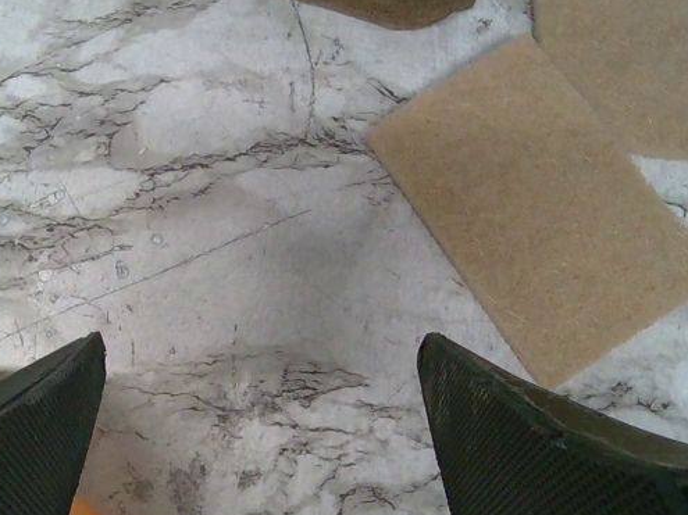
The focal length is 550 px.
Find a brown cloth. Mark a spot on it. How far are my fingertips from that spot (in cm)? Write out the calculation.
Where the fingertips would meet: at (248, 352), depth ~ 14.9 cm
Brown cloth: at (542, 214), depth ~ 25.7 cm
Forward = object depth - fingertip depth = 25.7 - 14.9 = 10.8 cm
Right of the fingertips ~ 13.5 cm
Down from the fingertips ~ -5.2 cm
Straight-line distance = sqrt(forward**2 + right**2 + down**2) = sqrt(10.8**2 + 13.5**2 + (-5.2)**2) = 18.1 cm
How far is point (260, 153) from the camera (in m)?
0.273
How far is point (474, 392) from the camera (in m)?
0.108
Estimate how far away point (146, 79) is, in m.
0.282
